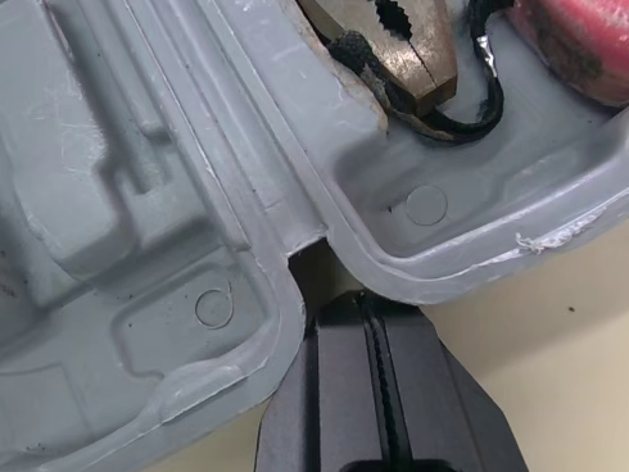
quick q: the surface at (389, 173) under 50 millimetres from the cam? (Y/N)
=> N
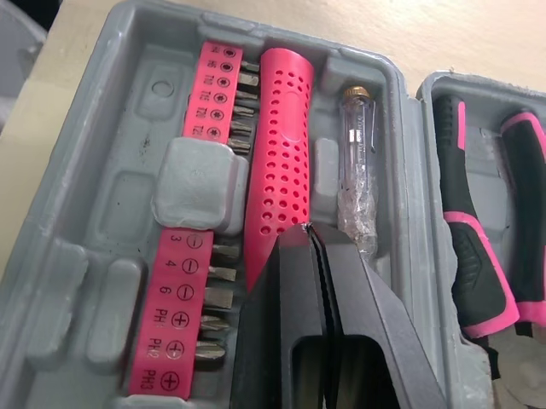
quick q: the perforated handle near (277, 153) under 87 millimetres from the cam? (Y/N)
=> N
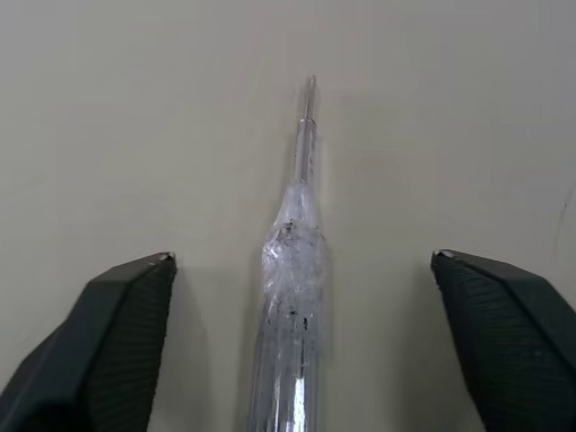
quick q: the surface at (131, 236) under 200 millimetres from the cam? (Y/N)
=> Y
